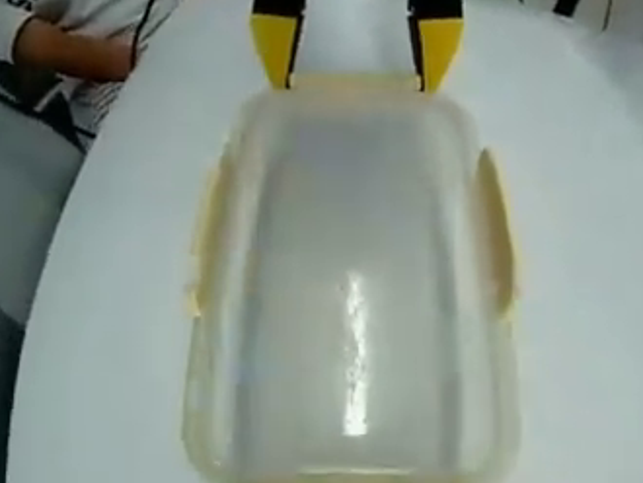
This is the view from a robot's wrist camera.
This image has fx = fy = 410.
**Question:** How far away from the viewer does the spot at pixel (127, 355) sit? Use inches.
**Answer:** 8.1 in

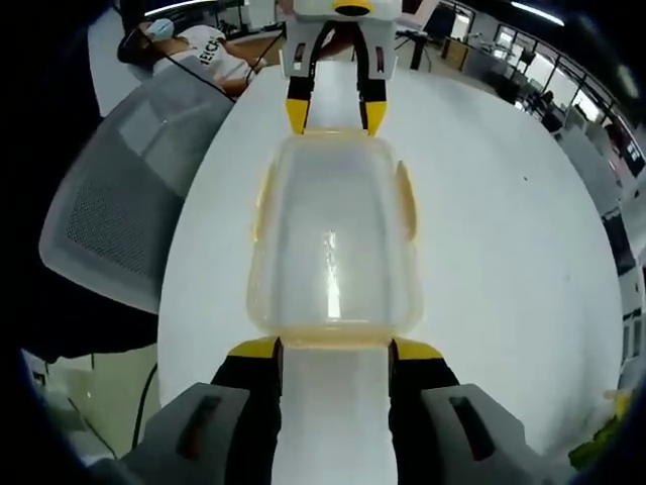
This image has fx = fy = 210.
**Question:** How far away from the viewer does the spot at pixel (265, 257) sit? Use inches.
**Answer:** 7.8 in

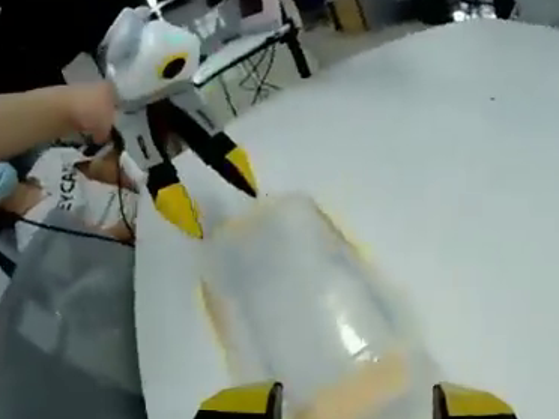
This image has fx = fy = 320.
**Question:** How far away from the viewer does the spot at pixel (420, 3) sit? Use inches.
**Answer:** 142.8 in

